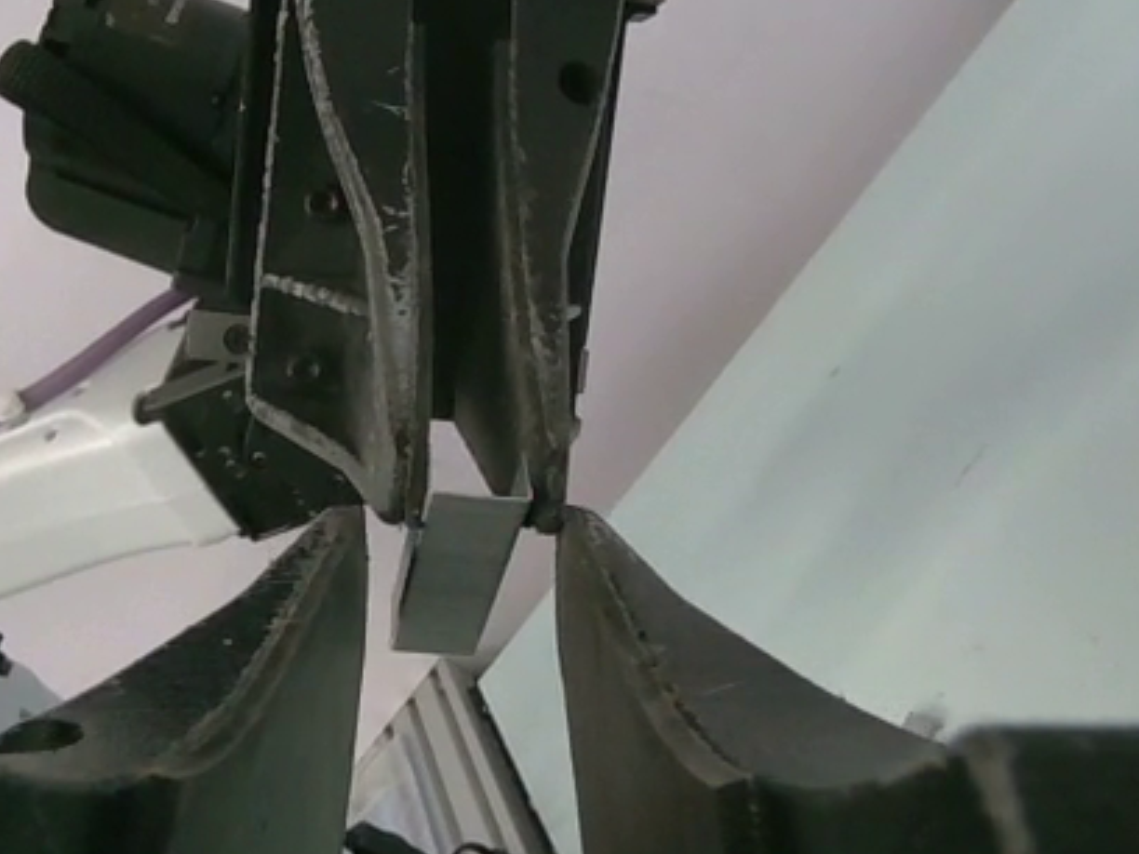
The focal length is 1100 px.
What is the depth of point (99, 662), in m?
0.81
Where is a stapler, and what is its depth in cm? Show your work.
Location: (462, 573)
Edges: (403, 552), (497, 588)
Size in the image = sqrt((497 - 403)^2 + (588 - 552)^2) = 101 px
Real size: about 1.4 cm
Distance = focal length * real size / size in the image = 1100 * 1.4 / 101 = 15.2 cm
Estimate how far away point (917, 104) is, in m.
0.80
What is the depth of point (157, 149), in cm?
28.6
